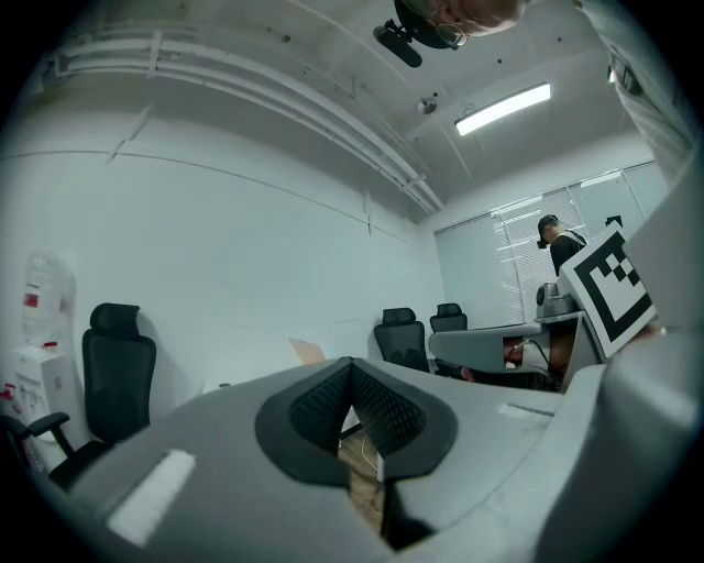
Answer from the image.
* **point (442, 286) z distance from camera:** 248 centimeters
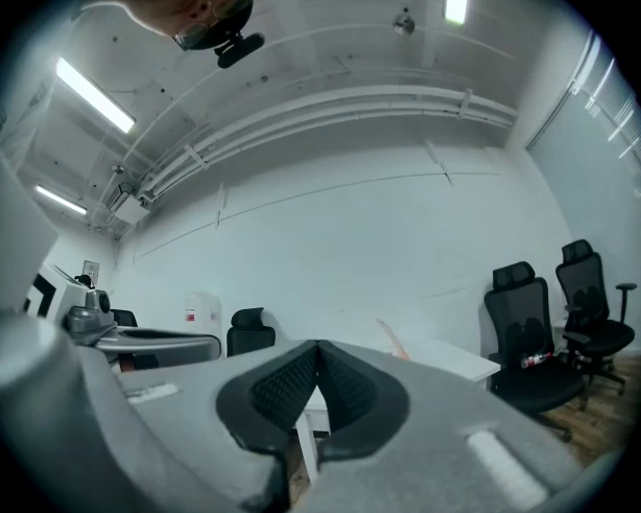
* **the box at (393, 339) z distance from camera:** 95 centimeters
